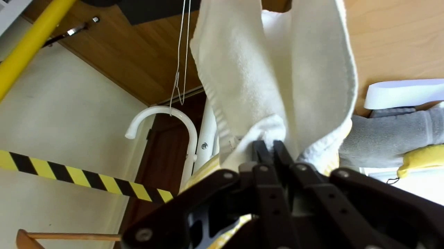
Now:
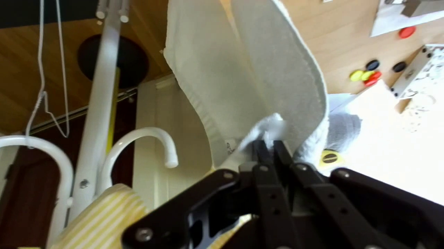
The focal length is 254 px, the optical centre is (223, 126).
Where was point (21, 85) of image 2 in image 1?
[158, 66]
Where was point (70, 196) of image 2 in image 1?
[195, 154]
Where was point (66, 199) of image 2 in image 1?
[193, 155]
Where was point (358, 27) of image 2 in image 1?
out of view
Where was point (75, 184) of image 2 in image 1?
[198, 145]
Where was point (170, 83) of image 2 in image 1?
hidden
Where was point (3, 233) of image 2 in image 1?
[145, 179]
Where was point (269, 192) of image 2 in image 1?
on the gripper
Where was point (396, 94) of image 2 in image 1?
out of view
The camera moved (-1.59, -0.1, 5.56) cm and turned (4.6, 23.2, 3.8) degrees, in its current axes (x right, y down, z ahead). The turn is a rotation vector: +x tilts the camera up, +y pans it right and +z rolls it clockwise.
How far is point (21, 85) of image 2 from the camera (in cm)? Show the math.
Match in image 1: (158, 66)
Lens distortion: small
Corrected for the turn = (158, 66) rotated by (-4.6, -23.2, -3.8) degrees = (26, 86)
Disparity in x = 26 − 21 = 5 px, too small to triangulate
Estimated depth ≈ 142.7 cm
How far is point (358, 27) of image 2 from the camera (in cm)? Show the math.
Match in image 1: out of view, so can't triangulate
Estimated depth ≈ 54.0 cm
